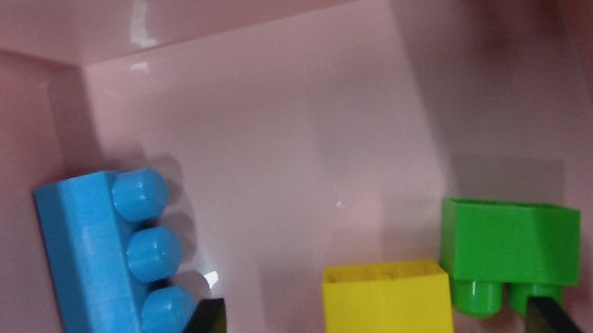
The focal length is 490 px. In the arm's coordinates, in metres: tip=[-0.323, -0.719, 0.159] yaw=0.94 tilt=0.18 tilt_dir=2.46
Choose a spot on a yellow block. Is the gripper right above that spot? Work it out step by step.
Yellow block: at (383, 308)
Where the gripper would land: (363, 244)
Gap right in the picture ≈ 0.007 m
Gap up in the picture ≈ -0.023 m
Picture right, in the arm's axes = (cos(yaw), sin(yaw)) = (cos(0.94), sin(0.94)) = (0.590, 0.808)
Picture up, in the arm's axes = (-sin(yaw), cos(yaw)) = (-0.808, 0.590)
Move = gap right × picture right + gap up × picture up = 0.007 × (0.590, 0.808) + (-0.023) × (-0.808, 0.590) = (0.023, -0.008) m
New position = tip + move = (-0.323, -0.719) + (0.023, -0.008) = (-0.300, -0.727) m
Distance to move = √(0.023² + (-0.008)²) = 0.024 m
Lined up (within 0.02 m)? 0.024 ≥ 0.02, so no
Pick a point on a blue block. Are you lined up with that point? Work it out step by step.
Blue block: at (109, 260)
Where the gripper would land: (363, 244)
Gap right in the picture ≈ -0.123 m
Gap up in the picture ≈ 0.001 m
Picture right, in the arm's axes = (cos(yaw), sin(yaw)) = (cos(0.94), sin(0.94)) = (0.590, 0.808)
Picture up, in the arm's axes = (-sin(yaw), cos(yaw)) = (-0.808, 0.590)
Move = gap right × picture right + gap up × picture up = -0.123 × (0.590, 0.808) + 0.001 × (-0.808, 0.590) = (-0.073, -0.099) m
New position = tip + move = (-0.323, -0.719) + (-0.073, -0.099) = (-0.396, -0.818) m
Distance to move = √((-0.073)² + (-0.099)²) = 0.123 m
Lined up (within 0.02 m)? 0.123 ≥ 0.02, so no
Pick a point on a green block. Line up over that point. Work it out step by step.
Green block: at (521, 246)
Where the gripper would land: (363, 244)
Gap right in the picture ≈ 0.072 m
Gap up in the picture ≈ 0.005 m
Picture right, in the arm's axes = (cos(yaw), sin(yaw)) = (cos(0.94), sin(0.94)) = (0.590, 0.808)
Picture up, in the arm's axes = (-sin(yaw), cos(yaw)) = (-0.808, 0.590)
Move = gap right × picture right + gap up × picture up = 0.072 × (0.590, 0.808) + 0.005 × (-0.808, 0.590) = (0.038, 0.061) m
New position = tip + move = (-0.323, -0.719) + (0.038, 0.061) = (-0.285, -0.658) m
Distance to move = √(0.038² + 0.061²) = 0.072 m
Lined up before moving (within 0.02 m)? 0.072 ≥ 0.02, so no
